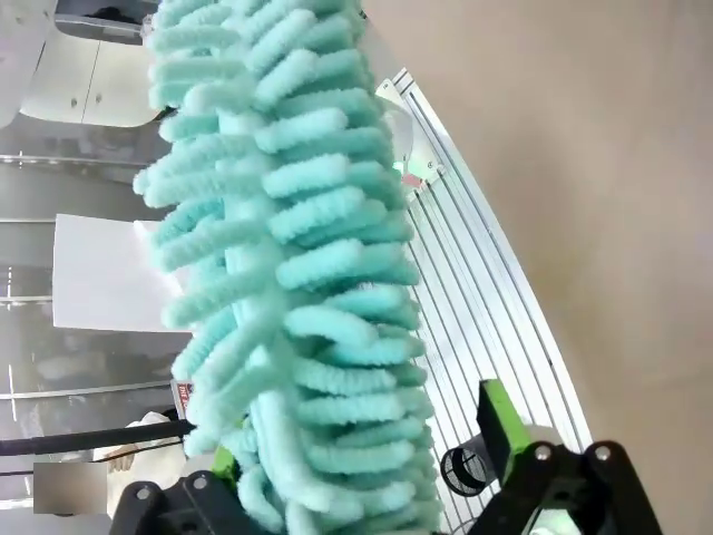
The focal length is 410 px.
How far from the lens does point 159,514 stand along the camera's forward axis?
84 millimetres

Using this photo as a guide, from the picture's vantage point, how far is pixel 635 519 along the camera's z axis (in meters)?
0.063

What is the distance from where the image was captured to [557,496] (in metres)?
0.081

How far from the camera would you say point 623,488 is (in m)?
0.069

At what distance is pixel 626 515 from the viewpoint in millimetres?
63
